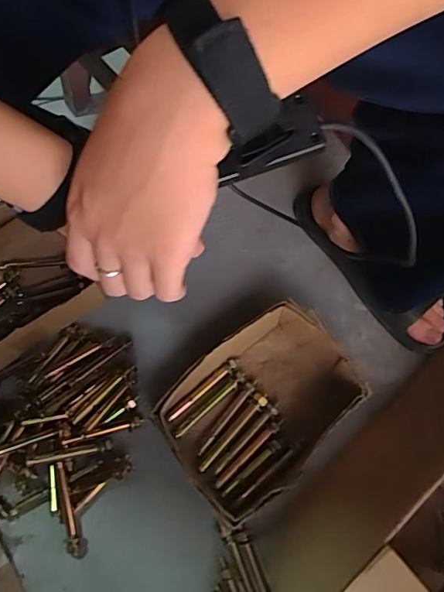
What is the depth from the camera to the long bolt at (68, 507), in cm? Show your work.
Edge pixels: (62, 461), (79, 559)
True span across the line of sight ~ 11.3 cm
Apparent span = sqrt((79 - 62)**2 + (559 - 461)**2) = 99 px
Focal length ~ 470 px
Distance = focal length * true span / apparent span = 470 * 11.3 / 99 = 53.6 cm
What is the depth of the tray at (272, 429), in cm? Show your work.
Edge pixels: (185, 472), (338, 344)
True span across the line of sight ~ 24.0 cm
Apparent span = sqrt((338 - 185)**2 + (472 - 344)**2) = 199 px
Distance = focal length * true span / apparent span = 470 * 24.0 / 199 = 56.7 cm
